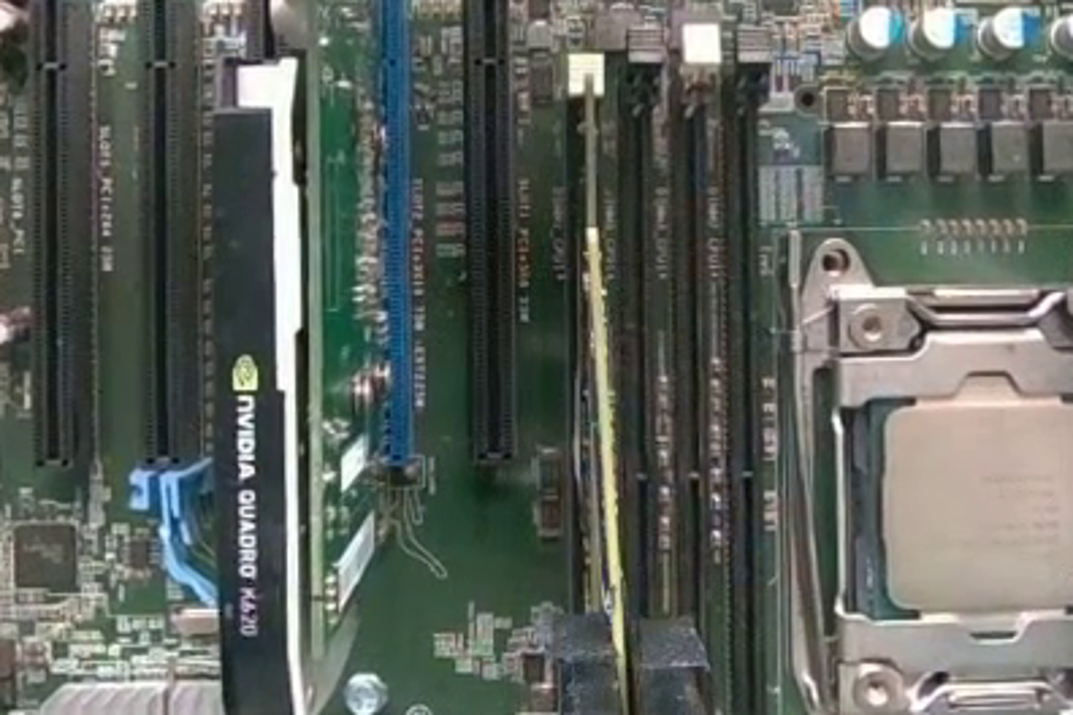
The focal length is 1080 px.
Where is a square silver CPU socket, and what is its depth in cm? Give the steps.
Position in the image: (993, 499)
Opposite edges: (995, 377), (995, 610)
Size in the image = 610 - 377 = 233 px
Real size ≈ 4.5 cm
Depth = focal length * real size / size in the image = 1080 * 4.5 / 233 = 20.9 cm
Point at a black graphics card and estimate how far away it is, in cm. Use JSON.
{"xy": [261, 399], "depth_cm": 14.0}
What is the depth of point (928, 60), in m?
0.213
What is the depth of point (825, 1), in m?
0.213
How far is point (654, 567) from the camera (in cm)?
20.7
